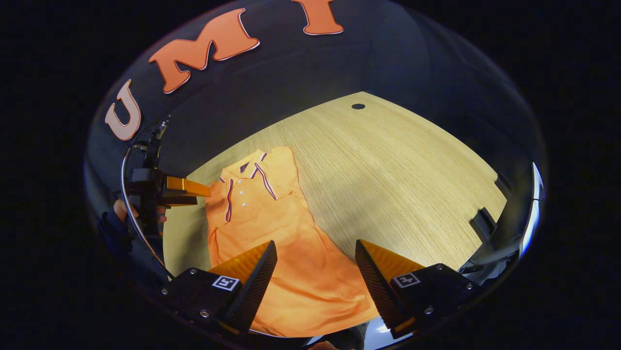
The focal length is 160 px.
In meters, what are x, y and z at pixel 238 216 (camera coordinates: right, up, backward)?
(-0.172, -0.100, -0.331)

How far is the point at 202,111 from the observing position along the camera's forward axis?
0.40 meters

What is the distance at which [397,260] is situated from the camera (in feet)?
0.30

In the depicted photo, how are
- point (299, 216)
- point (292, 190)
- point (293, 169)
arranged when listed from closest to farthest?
point (299, 216), point (292, 190), point (293, 169)

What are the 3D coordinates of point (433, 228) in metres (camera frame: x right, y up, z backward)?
(0.219, -0.100, -0.204)

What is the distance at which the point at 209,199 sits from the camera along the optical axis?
15.51 inches

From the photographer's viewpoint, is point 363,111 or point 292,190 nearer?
point 292,190

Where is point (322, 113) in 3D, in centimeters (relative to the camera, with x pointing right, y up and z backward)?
(4.3, 28.1, -54.1)

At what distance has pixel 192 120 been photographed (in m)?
0.40

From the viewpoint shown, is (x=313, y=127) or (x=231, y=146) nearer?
(x=313, y=127)

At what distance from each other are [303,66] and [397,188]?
0.52 m

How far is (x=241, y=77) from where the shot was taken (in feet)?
1.18

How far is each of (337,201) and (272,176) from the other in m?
0.18

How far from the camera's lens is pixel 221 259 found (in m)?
0.25

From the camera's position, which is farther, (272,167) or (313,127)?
(313,127)

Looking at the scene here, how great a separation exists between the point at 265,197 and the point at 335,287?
264 mm

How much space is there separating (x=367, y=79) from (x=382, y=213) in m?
0.64

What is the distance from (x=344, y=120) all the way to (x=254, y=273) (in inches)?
19.99

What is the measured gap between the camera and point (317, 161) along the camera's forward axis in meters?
0.39

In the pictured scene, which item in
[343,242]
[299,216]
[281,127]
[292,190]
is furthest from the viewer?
[281,127]

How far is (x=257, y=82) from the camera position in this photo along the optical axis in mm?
404

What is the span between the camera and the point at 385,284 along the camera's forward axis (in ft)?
0.21

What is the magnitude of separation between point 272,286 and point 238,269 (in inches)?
7.22
